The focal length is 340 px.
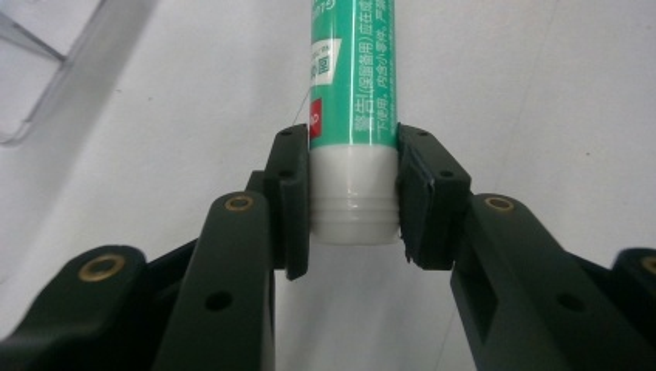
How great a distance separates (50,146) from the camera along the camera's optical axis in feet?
0.46

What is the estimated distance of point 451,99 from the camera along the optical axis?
15.1 cm

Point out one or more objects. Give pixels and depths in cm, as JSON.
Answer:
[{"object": "glue stick", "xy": [351, 116], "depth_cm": 8.3}]

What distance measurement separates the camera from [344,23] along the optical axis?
8.8 centimetres

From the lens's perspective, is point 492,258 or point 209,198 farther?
point 209,198

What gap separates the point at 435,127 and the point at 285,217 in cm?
9.8

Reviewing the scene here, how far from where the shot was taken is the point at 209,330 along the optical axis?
4.6 cm

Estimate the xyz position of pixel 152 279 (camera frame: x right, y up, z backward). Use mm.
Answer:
(-33, -18, -63)

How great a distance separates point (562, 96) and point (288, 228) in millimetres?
149

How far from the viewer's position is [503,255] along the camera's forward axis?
0.199 feet

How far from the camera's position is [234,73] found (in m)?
0.15

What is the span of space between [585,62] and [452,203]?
0.14 m

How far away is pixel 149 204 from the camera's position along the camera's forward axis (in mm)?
138

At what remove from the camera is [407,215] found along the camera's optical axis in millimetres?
84

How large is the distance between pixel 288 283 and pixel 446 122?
9.7cm

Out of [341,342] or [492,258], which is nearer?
[492,258]

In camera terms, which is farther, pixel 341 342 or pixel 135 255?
pixel 341 342

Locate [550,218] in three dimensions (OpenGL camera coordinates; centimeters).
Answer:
(9.6, -1.4, -14.4)
